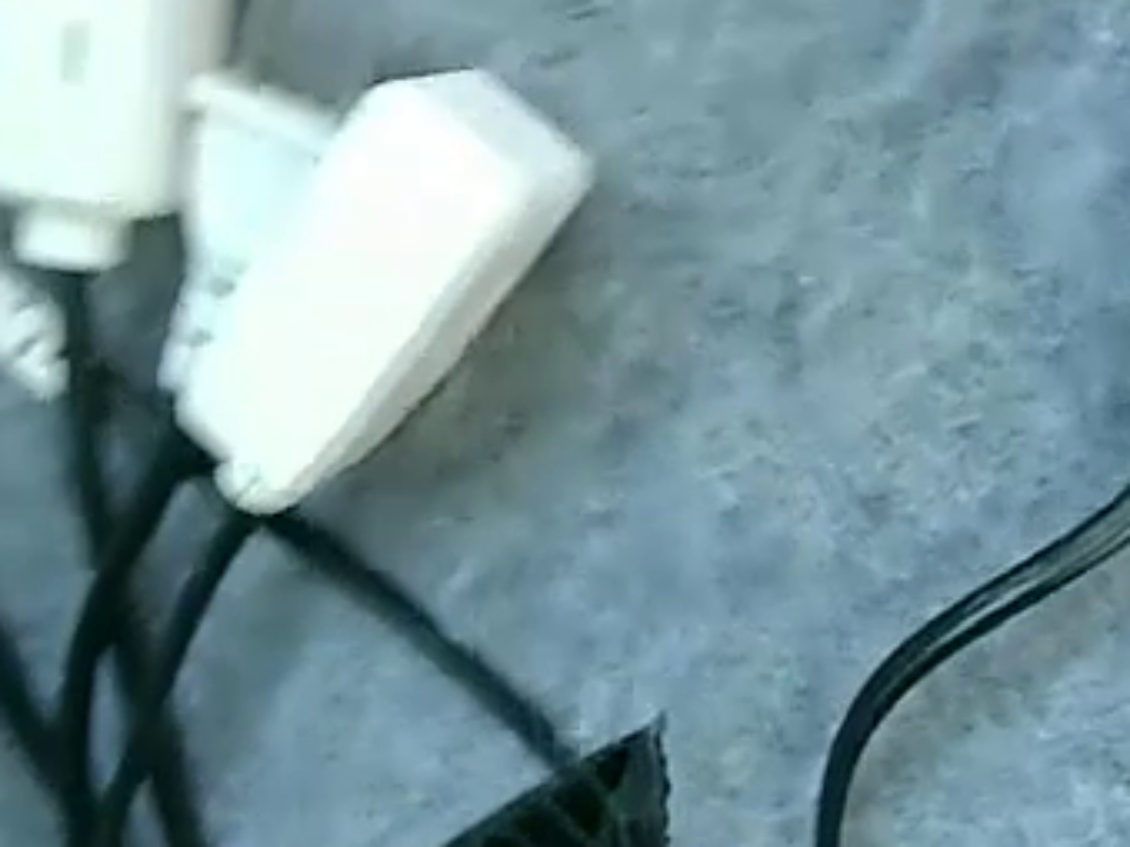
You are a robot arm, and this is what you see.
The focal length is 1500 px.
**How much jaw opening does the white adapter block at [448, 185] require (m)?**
0.026

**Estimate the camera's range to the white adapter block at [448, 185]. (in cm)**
17.2

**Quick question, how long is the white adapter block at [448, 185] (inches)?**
2.4

